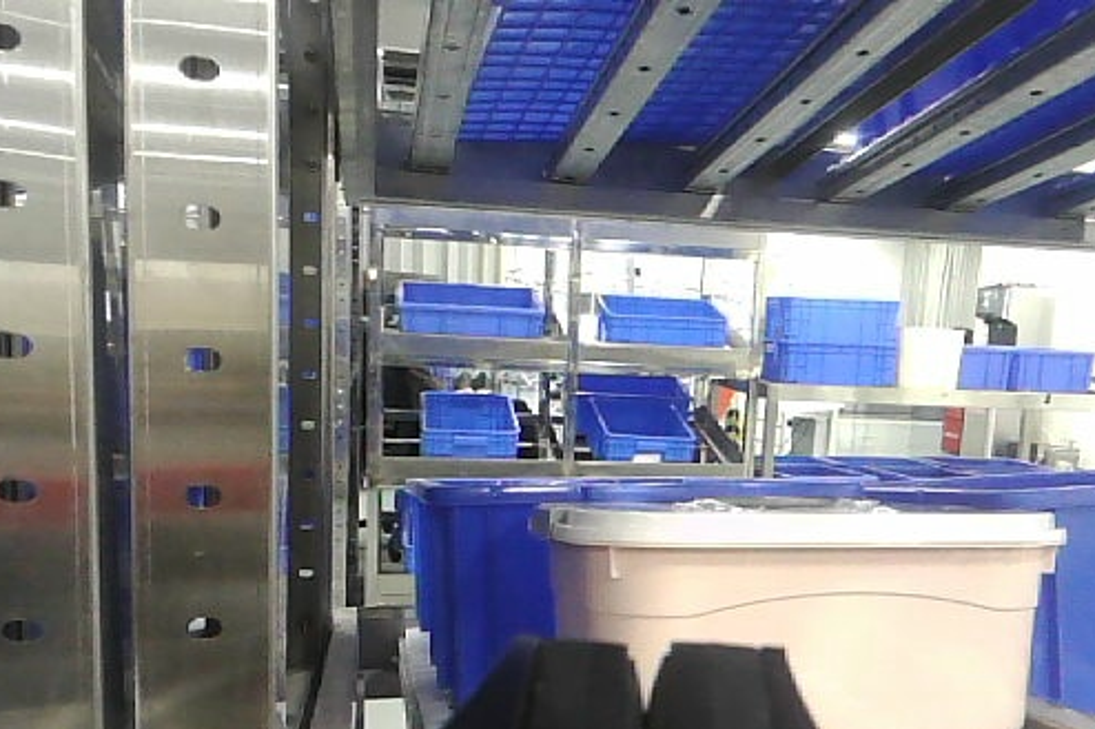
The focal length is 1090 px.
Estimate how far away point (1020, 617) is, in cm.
66.6
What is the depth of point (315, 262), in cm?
89.5
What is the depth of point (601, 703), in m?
0.102
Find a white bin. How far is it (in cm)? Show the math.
Pixel: (847, 632)
Opposite edges: (555, 609), (1034, 644)
Apparent size = sqrt((1034 - 555)**2 + (644 - 609)**2) = 480 px
Real size ~ 29.5 cm
Depth = focal length * real size / apparent size = 1090 * 29.5 / 480 = 67.0 cm
